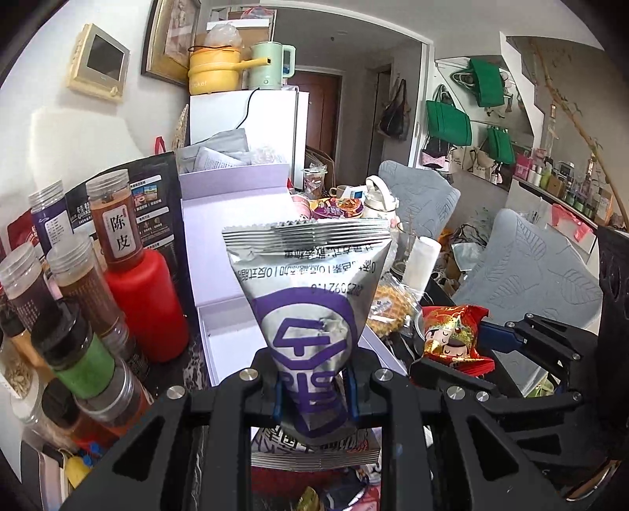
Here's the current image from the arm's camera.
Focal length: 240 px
1. For my depth test, please say which of the red bottle at <146, 311> and the red packet at <452, 338> is the farther object.
red bottle
2. what depth is the open lilac box at <224, 338> at
Report lengths in inches. Digits only.
13.9
3. Which lies at a shorter distance from the camera: the purple logo at <311, 299> or the spot at <425, 78>?
purple logo at <311, 299>
4. Okay, the spot at <249, 282> versus the spot at <358, 418>: which one's closer to the camera?
spot at <358, 418>
5. Which sits further from the lens, the spot at <450, 98> or the spot at <348, 61>?
spot at <348, 61>
6. Looking at this photo, is the spot at <464, 154> or the spot at <228, 125> farther from where the picture was taken?
spot at <464, 154>
7. how far apart the open lilac box at <224, 338> and the red bottle at <146, 311>
Report lengths in inches. Digits only.
5.5
8. Between the red packet at <452, 338> and the purple logo at <311, 299>, how far is it (inches)? Digits only.
3.9
